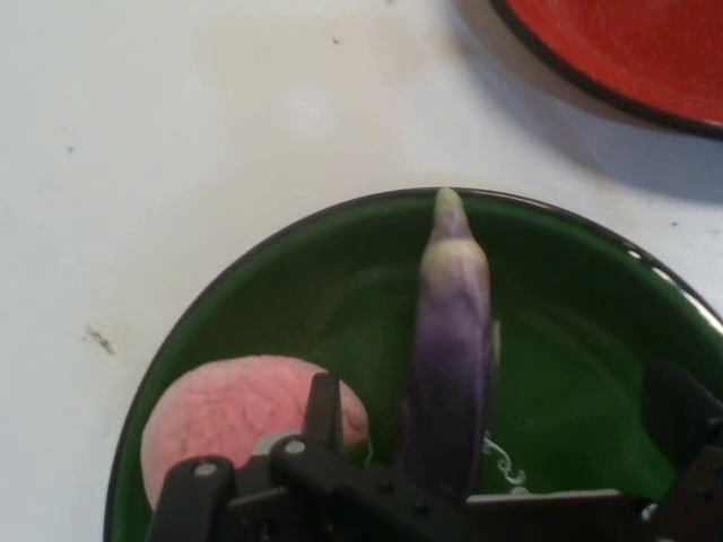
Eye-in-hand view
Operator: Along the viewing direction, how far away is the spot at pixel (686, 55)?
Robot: 25.9 cm.
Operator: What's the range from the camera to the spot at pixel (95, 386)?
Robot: 27.9 cm.
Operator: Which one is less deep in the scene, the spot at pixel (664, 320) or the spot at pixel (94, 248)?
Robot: The spot at pixel (664, 320).
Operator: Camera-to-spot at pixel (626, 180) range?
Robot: 25.7 cm.
